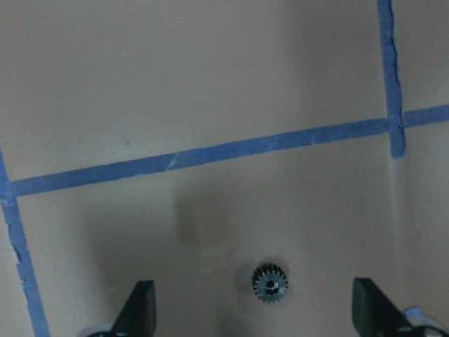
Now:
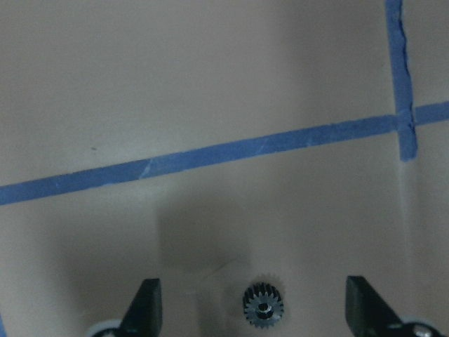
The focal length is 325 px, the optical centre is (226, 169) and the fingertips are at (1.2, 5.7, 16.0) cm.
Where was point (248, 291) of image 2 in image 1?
[257, 271]
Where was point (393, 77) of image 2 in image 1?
[386, 86]
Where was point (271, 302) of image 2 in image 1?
[277, 279]
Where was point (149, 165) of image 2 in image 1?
[175, 158]
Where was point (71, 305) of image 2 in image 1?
[100, 281]
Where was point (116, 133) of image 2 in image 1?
[147, 130]
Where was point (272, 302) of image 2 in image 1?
[278, 280]
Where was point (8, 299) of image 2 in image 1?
[47, 275]
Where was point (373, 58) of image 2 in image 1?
[368, 69]
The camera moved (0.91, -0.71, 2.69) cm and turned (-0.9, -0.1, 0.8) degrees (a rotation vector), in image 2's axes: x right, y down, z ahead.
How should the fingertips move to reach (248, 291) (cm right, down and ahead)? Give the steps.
In image 1: (257, 271)
Lens distortion: small
Corrected for the turn = (257, 271) rotated by (0.9, 0.1, -0.8) degrees = (259, 265)
Parallax in y = 265 - 291 = -26 px
Pixels from centre = 265 - 169 = 96 px
Depth = (focal length × move down - pixels from centre × move ahead) / parallax = (325 × (-0.71) - 96 × 2.69) / (-26) = (-230.75 - 258.24) / (-26) = -488.99 / (-26) = 18.8 cm
Right of the camera = (x - centre x) × depth / focal length = (248 - 226) × 18.8 / 325 = 1.3 cm
Down from the camera = (y - centre y) × depth / focal length = (291 - 169) × 18.8 / 325 = 7.1 cm
From the fingertips = (right, down, depth) - fingertips = (1.3, 7.1, 18.8) - (1.2, 5.7, 16.0) = (0.1, 1.4, 2.8) cm
Between the fingers? no
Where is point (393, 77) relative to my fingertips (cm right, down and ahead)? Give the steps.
In image 1: (386, 86)
Lens distortion: small
Corrected for the turn = (386, 86) rotated by (0.9, 0.1, -0.8) degrees = (386, 78)
Parallax in x = 386 - 393 = -7 px, too small to triangulate
Depth ≈ 16.8 cm
Right of the camera = (x - centre x) × depth / focal length = (393 - 226) × 16.8 / 325 = 8.6 cm
Down from the camera = (y - centre y) × depth / focal length = (77 - 169) × 16.8 / 325 = -4.8 cm
From the fingertips = (right, down, depth) - fingertips = (8.6, -4.8, 16.8) - (1.2, 5.7, 16.0) = (7.4, -10.5, 0.8) cm
Between the fingers? no
